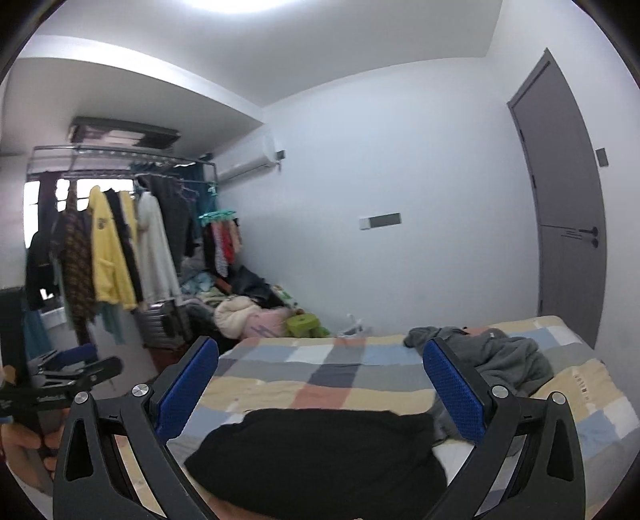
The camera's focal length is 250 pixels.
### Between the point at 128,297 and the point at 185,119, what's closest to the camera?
The point at 128,297 sits closer.

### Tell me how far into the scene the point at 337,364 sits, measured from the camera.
The depth is 0.99 metres.

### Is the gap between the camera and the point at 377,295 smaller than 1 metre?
No.

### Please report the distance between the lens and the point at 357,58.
I'd say 1.46 metres.

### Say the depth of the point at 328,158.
I'd estimate 1.95 metres.

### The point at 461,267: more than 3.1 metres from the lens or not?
No.

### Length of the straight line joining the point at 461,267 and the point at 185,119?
The distance is about 2.57 metres.

